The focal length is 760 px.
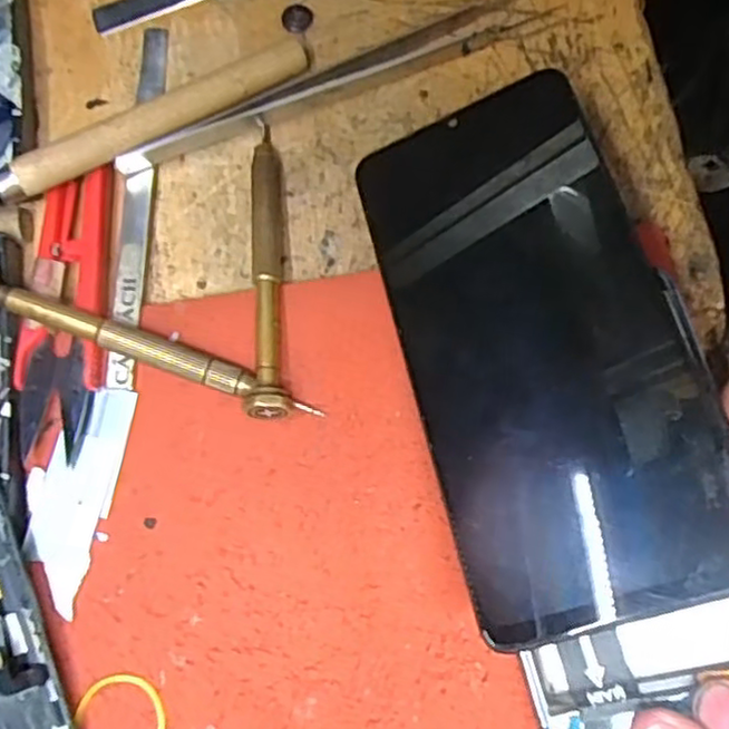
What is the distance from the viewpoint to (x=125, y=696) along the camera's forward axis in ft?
0.703

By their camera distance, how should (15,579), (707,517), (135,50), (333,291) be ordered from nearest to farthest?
(707,517) < (15,579) < (333,291) < (135,50)

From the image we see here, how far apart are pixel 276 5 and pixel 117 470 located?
0.169 metres

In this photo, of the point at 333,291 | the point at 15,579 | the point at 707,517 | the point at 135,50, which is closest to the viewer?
the point at 707,517

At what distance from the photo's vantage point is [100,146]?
0.778ft

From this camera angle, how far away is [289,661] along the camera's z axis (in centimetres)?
21.6

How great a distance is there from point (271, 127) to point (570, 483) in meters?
0.152

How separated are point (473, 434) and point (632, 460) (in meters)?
0.042

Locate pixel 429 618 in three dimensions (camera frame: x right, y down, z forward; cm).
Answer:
(1.9, 7.2, 21.8)

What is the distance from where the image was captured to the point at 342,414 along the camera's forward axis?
232 mm

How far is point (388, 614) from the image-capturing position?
21.8cm

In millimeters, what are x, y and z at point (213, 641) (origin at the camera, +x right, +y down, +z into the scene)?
(-43, 79, 218)

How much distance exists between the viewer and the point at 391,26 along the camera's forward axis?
0.265 meters

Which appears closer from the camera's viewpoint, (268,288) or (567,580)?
(567,580)

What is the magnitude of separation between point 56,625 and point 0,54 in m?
0.191

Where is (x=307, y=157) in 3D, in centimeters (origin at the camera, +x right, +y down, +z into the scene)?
(-1.9, -6.9, 25.6)

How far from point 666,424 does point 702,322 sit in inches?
2.60

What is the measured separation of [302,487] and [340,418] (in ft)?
0.077

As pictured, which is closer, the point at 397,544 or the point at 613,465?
the point at 613,465

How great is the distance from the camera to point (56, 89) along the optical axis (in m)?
0.265

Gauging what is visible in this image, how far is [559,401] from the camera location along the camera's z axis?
200 mm

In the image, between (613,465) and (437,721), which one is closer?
(613,465)

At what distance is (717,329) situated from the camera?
237 mm
